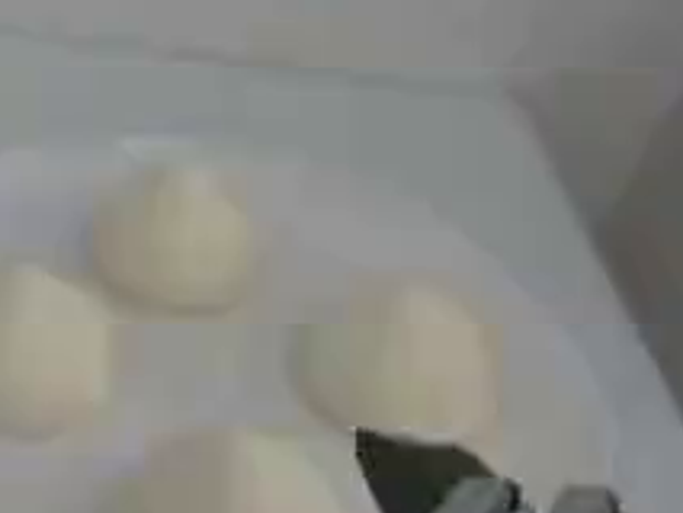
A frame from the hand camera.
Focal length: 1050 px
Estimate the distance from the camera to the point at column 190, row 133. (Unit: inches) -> 23.3
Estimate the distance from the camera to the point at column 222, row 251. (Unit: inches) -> 19.2
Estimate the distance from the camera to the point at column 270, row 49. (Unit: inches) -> 27.6
